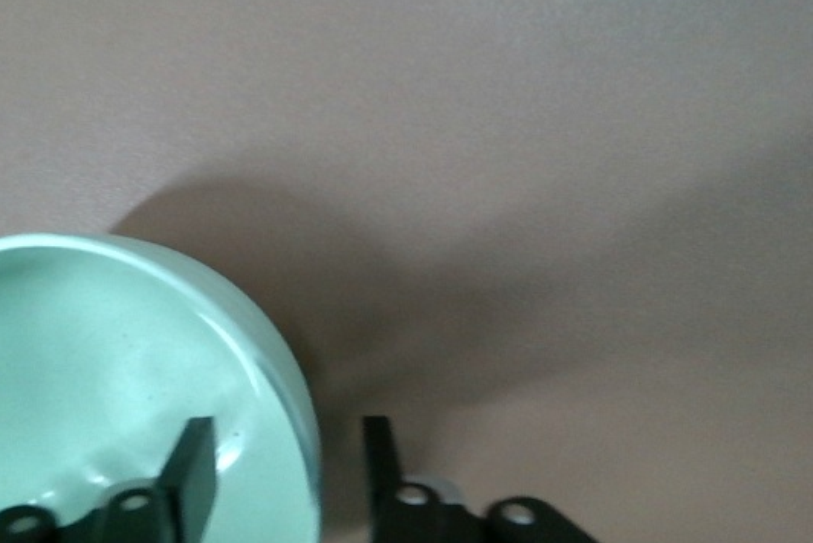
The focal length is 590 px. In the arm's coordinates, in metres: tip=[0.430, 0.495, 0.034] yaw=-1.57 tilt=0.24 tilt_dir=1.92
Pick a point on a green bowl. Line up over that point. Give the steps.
Green bowl: pixel (40, 370)
Where the gripper would land: (317, 389)
Gap right in the image ≈ -0.085 m
Gap up in the image ≈ 0.010 m
Image right, in the arm's axes = (cos(yaw), sin(yaw)) = (cos(-1.57), sin(-1.57)) = (0.001, -1.000)
Image up, in the arm's axes = (-sin(yaw), cos(yaw)) = (1.000, 0.001)
Move = gap right × image right + gap up × image up = -0.085 × (0.001, -1.000) + 0.010 × (1.000, 0.001) = (0.010, 0.085) m
Target = tip + move = (0.430, 0.495) + (0.010, 0.085) = (0.440, 0.580) m
Length of the move = √(0.010² + 0.085²) = 0.086 m
Already lined up (within 0.02 m)? 0.086 ≥ 0.02, so no
